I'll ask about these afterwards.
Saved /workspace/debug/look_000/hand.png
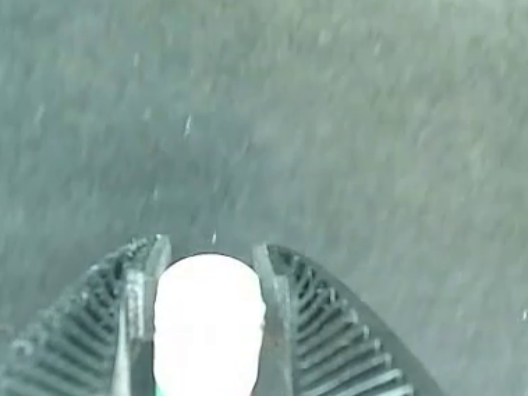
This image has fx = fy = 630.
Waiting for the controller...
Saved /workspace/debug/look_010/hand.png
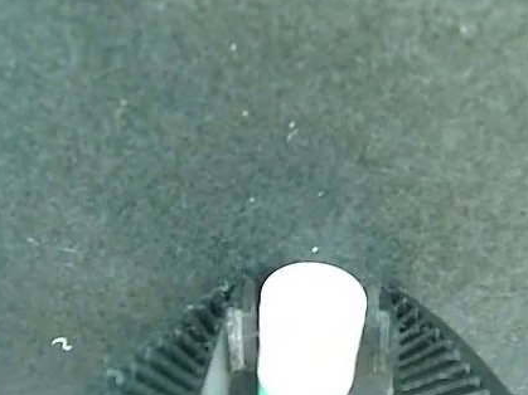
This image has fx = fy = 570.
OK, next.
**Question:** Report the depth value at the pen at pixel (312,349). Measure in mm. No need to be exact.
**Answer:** ~117 millimeters

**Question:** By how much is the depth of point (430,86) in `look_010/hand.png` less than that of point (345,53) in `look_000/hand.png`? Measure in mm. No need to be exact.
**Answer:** 34 millimeters

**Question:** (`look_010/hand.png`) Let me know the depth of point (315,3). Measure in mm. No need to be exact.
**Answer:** ~103 millimeters

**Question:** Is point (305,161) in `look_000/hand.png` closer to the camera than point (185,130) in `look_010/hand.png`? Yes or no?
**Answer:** No

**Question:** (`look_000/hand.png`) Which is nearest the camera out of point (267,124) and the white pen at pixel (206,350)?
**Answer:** The white pen at pixel (206,350)

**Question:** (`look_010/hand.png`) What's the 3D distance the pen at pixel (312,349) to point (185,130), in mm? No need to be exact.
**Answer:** ~52 millimeters

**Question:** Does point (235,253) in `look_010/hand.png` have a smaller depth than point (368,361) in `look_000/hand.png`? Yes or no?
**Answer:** No

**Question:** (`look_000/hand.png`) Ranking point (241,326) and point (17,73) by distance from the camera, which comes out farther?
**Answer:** Point (17,73)

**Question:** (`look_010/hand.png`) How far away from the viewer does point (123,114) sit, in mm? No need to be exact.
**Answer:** ~118 millimeters

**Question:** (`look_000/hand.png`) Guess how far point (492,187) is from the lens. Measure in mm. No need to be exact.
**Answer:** ~157 millimeters

